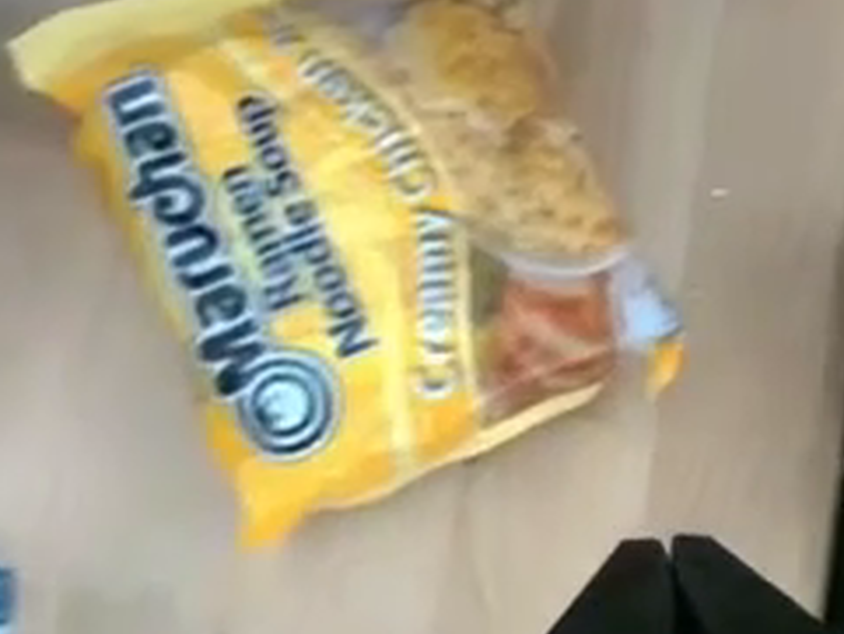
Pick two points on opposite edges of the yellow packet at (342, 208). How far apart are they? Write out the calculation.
True size ≈ 10.1 cm
Endpoints: (158, 293), (559, 109)
Size in pixels = √((559 - 158)² + (293 - 109)²) = 441 px
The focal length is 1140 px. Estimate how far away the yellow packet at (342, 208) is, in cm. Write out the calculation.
Depth = focal length × true size / size in pixels = 1140 × 10.1 / 441 = 26.1 cm
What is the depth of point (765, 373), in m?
0.302
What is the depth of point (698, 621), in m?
0.086
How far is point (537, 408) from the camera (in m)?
0.267
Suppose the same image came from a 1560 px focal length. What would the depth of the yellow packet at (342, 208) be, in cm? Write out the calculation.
Depth = focal length × true size / size in pixels = 1560 × 10.1 / 441 = 35.7 cm
